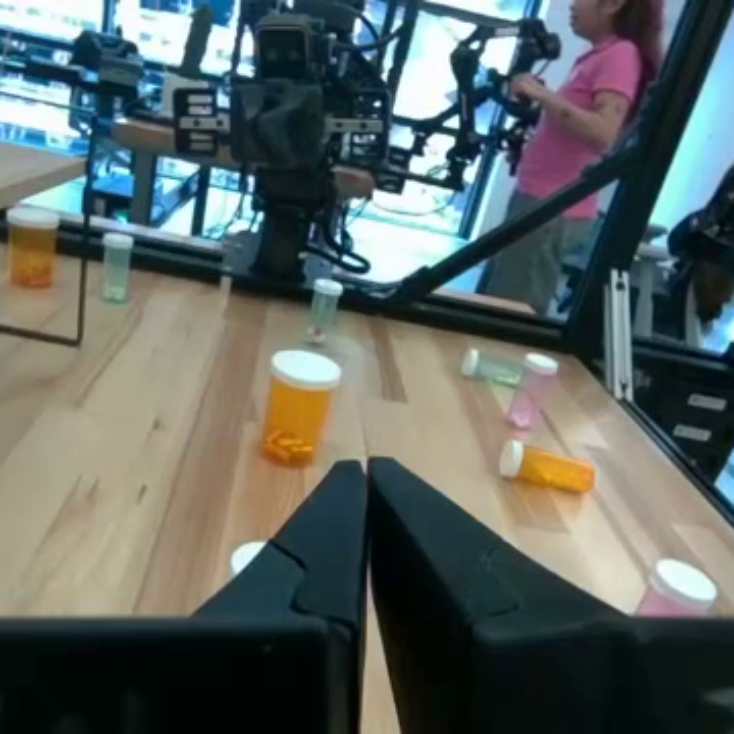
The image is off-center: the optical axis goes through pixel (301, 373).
Find the displacement vector from the gripper fingertips to the pink bottle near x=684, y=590, in mm, with components along the camera axes, x right, y down, z forward. Answer: (162, 79, 186)
